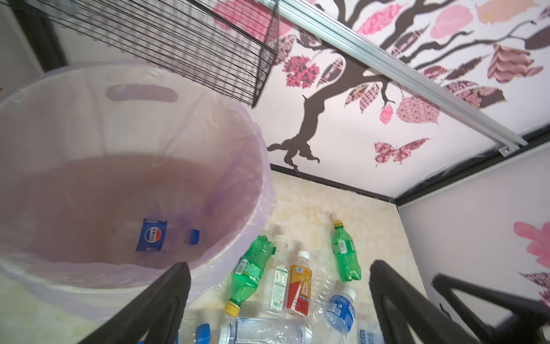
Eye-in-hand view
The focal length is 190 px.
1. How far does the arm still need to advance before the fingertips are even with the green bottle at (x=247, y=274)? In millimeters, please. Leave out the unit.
208
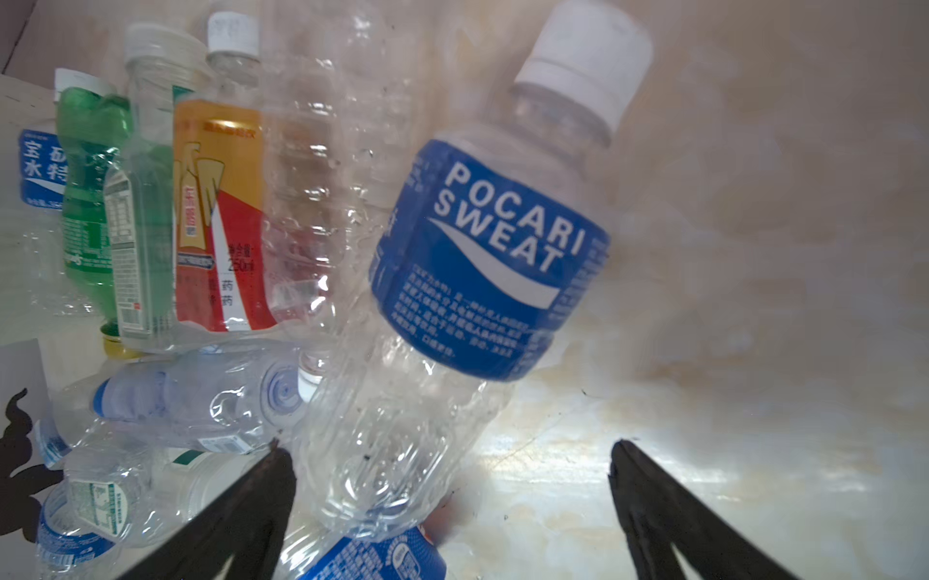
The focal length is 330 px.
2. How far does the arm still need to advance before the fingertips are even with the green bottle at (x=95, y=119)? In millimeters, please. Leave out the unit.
152
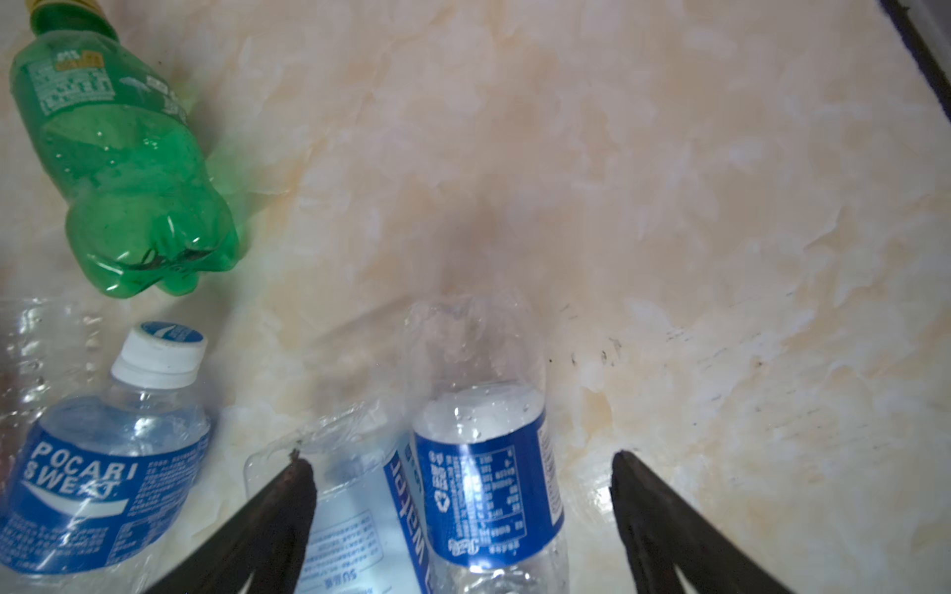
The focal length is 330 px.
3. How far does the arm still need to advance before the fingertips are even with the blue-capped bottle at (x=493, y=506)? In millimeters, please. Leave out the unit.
8
